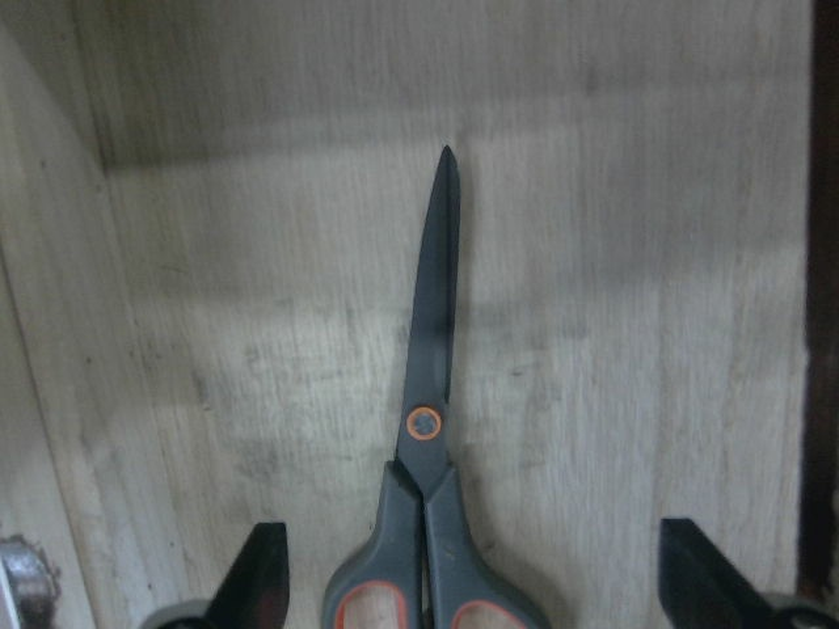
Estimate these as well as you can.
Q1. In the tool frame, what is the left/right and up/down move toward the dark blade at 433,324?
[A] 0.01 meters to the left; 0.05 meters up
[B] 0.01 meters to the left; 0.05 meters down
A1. [A]

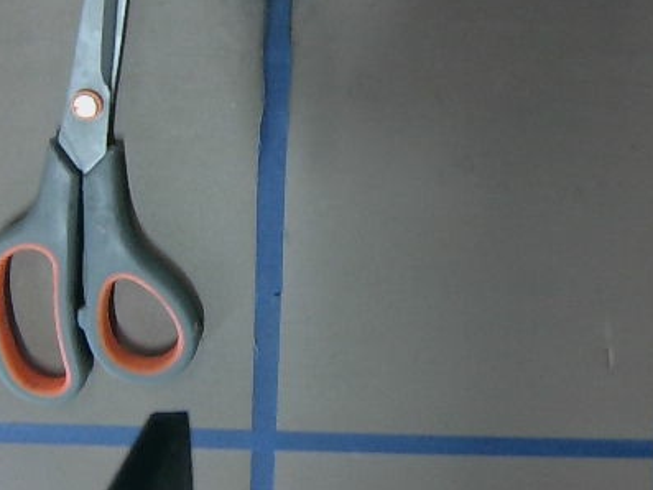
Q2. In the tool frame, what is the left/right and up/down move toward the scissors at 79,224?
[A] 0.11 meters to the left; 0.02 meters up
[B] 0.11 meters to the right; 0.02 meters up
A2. [A]

